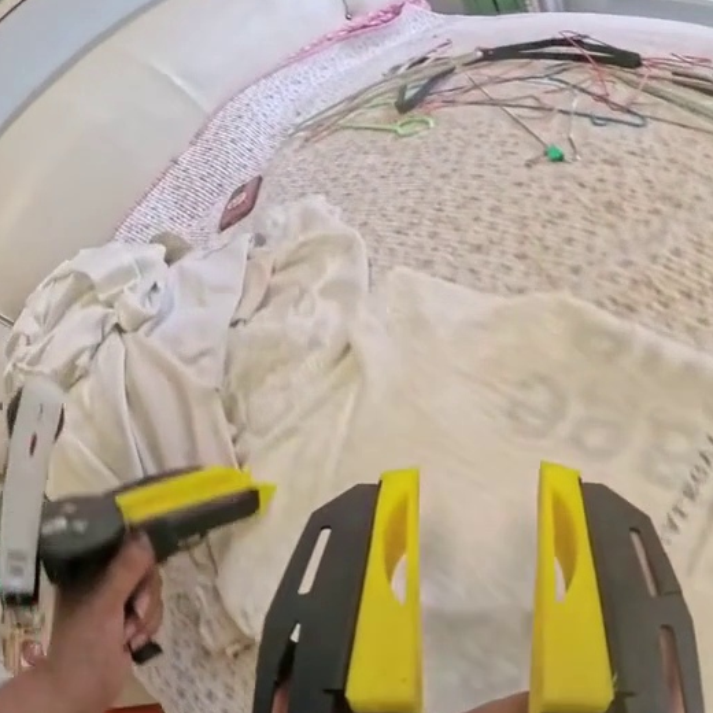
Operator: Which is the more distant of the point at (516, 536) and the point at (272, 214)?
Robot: point at (272, 214)
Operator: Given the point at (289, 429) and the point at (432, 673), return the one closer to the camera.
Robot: point at (432, 673)
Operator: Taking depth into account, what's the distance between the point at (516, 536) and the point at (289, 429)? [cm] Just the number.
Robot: 22.3
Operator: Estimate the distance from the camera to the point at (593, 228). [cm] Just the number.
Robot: 35.0
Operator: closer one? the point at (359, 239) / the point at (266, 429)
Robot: point at (266, 429)
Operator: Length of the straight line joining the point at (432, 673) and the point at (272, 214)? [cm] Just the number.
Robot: 65.7
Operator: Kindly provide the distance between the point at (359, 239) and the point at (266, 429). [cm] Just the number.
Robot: 24.5
